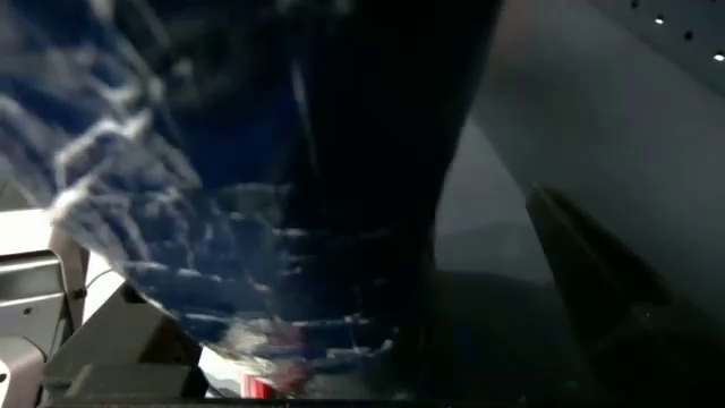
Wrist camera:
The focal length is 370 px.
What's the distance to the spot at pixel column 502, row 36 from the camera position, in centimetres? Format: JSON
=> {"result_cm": 32.2}
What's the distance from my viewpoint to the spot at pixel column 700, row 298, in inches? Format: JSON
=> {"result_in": 6.8}
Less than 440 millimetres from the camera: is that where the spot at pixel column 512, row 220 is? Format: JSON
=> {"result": true}
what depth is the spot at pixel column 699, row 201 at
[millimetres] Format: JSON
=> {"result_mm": 205}
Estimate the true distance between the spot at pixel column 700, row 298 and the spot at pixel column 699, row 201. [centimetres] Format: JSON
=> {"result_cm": 6.3}
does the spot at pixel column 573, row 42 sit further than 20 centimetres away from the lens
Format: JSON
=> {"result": true}
